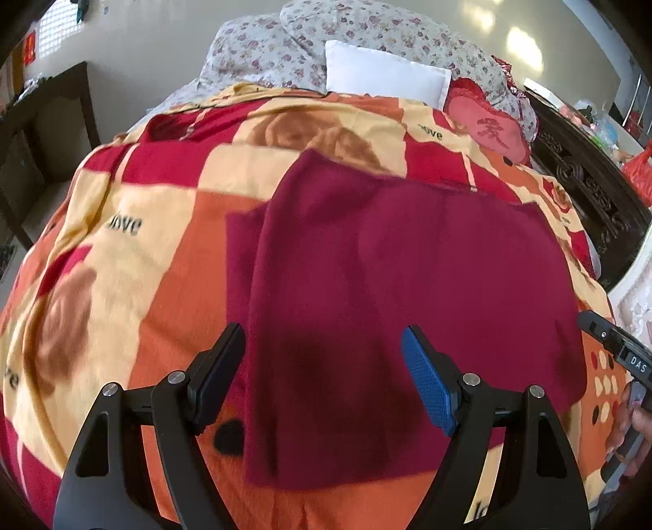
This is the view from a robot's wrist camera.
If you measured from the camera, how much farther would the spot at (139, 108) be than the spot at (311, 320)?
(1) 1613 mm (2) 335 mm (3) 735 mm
3
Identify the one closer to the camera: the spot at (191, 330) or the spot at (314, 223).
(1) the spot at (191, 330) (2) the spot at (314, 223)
1
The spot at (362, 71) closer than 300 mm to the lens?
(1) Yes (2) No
2
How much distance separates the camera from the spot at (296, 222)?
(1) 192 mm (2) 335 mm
1
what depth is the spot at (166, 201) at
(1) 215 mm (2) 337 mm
1
